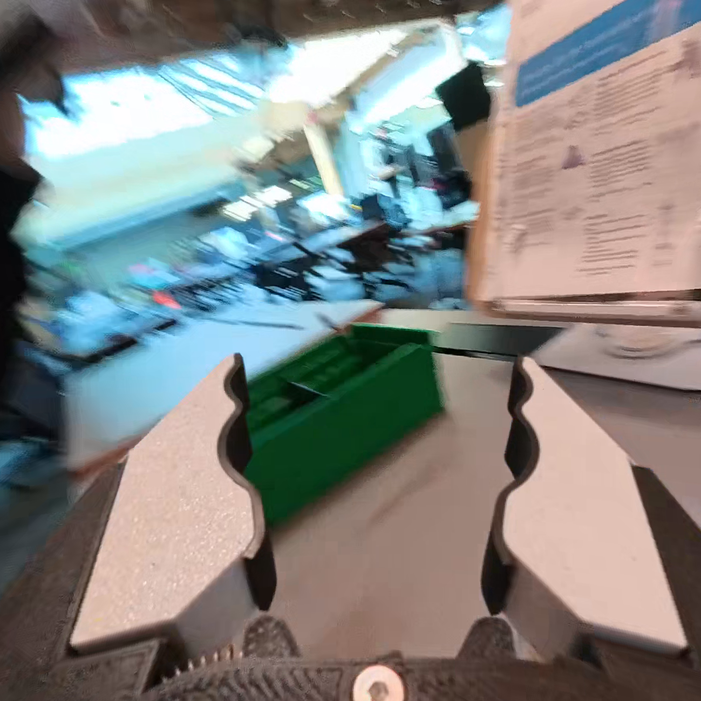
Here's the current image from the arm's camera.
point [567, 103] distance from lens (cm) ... 46.5
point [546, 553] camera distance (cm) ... 6.5
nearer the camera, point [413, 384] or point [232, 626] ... point [232, 626]
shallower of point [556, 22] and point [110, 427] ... point [556, 22]
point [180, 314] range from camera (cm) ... 321.7
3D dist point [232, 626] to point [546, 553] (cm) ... 5.2
